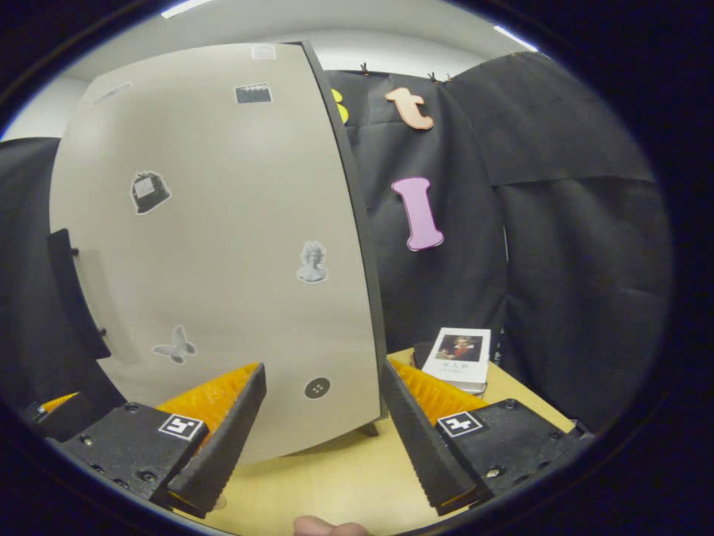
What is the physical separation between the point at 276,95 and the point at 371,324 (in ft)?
1.145

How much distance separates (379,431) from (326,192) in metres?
0.556

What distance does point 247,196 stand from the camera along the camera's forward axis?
7.76 inches

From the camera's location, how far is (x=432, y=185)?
2.770 ft

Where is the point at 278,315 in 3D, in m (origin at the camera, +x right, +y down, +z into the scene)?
(-0.077, 0.054, 0.223)

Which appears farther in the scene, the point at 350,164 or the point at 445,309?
the point at 445,309

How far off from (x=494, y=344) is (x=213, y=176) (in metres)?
1.227

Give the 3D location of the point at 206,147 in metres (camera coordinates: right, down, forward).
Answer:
(-0.137, -0.135, 0.166)

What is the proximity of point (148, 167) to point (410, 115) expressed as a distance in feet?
3.478

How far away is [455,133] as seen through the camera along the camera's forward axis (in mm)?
885

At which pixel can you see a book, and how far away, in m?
(457, 356), 0.511 m

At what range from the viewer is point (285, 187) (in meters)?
0.219

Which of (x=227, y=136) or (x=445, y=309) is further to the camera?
(x=445, y=309)

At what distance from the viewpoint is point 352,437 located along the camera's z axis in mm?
413

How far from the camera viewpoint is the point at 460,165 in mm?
886

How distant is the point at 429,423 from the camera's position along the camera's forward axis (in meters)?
0.077

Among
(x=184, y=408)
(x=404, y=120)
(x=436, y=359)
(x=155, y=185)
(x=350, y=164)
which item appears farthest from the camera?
(x=404, y=120)

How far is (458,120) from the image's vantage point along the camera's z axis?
88.3cm
